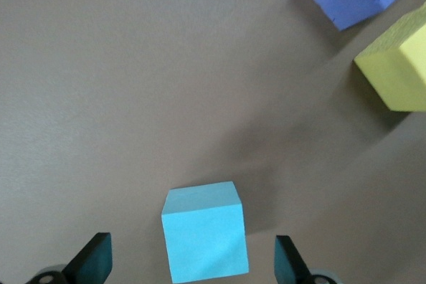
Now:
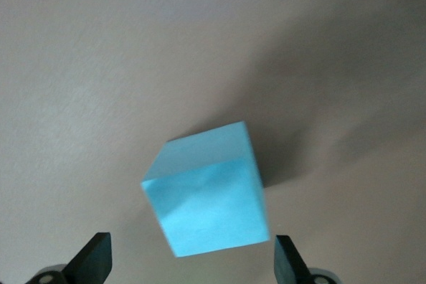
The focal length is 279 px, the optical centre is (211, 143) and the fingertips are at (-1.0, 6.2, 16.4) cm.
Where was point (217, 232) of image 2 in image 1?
[210, 262]
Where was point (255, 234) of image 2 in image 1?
[239, 266]
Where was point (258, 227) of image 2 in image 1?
[242, 261]
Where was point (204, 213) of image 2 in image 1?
[203, 246]
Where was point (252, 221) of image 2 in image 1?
[239, 255]
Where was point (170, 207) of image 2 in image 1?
[178, 238]
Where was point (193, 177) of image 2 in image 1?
[202, 215]
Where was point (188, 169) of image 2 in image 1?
[199, 209]
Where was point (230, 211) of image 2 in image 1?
[223, 245]
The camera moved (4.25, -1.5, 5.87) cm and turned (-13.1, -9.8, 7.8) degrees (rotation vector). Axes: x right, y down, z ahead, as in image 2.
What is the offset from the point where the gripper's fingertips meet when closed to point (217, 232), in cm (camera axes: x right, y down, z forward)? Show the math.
Match in image 1: (210, 262)
Lens distortion: small
Without the rotation = (210, 262) rotated by (13.1, 9.8, -7.8) degrees = (268, 190)
Parallax in x = 268 - 217 = 51 px
Pixels from centre = 268 - 211 = 57 px
Depth = (focal length · move right - pixels from centre · move ahead) / parallax = (279 · 4.25 - 57 · 5.87) / 51 = (1185.75 - 334.59) / 51 = 851.16 / 51 = 16.7 cm
Right of the camera = (x - centre x) · depth / focal length = (217 - 211) · 16.7 / 279 = 0.4 cm
Down from the camera = (y - centre y) · depth / focal length = (232 - 143) · 16.7 / 279 = 5.3 cm
Offset = (right, down, depth) - fingertips = (0.4, 5.3, 16.7) - (-1.0, 6.2, 16.4) = (1.4, -0.9, 0.3) cm
Between the fingers? yes
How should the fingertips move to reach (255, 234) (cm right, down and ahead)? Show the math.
Match in image 1: (239, 266)
Lens distortion: small
Without the rotation = (239, 266) rotated by (13.1, 9.8, -7.8) degrees = (297, 191)
Parallax in y = 191 - 234 = -43 px
Pixels from centre = 191 - 143 = 48 px
Depth = (focal length · move down - pixels from centre · move ahead) / parallax = (279 · (-1.5) - 48 · 5.87) / (-43) = (-418.5 - 281.76) / (-43) = -700.26 / (-43) = 16.3 cm
Right of the camera = (x - centre x) · depth / focal length = (255 - 211) · 16.3 / 279 = 2.6 cm
Down from the camera = (y - centre y) · depth / focal length = (234 - 143) · 16.3 / 279 = 5.3 cm
Offset = (right, down, depth) - fingertips = (2.6, 5.3, 16.3) - (-1.0, 6.2, 16.4) = (3.6, -0.9, -0.1) cm
Between the fingers? maybe
